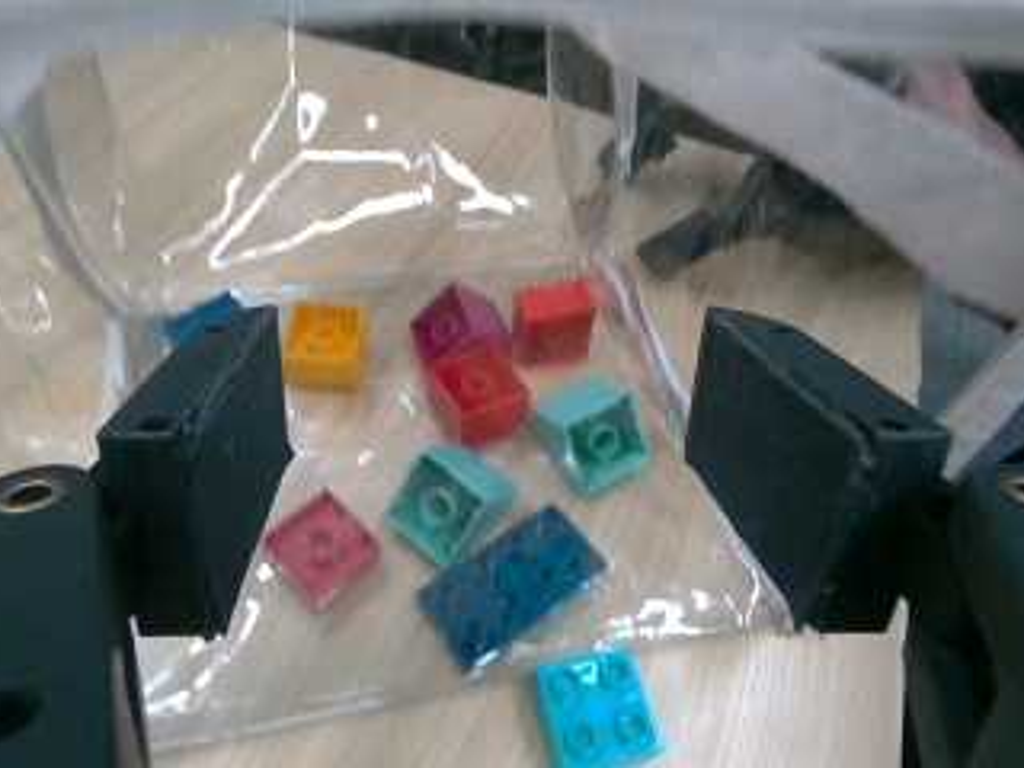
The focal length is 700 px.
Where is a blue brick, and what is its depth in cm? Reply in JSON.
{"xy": [491, 596], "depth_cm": 24.2}
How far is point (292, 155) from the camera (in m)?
0.415
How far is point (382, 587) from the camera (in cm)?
25.3
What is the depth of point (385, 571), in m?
0.257
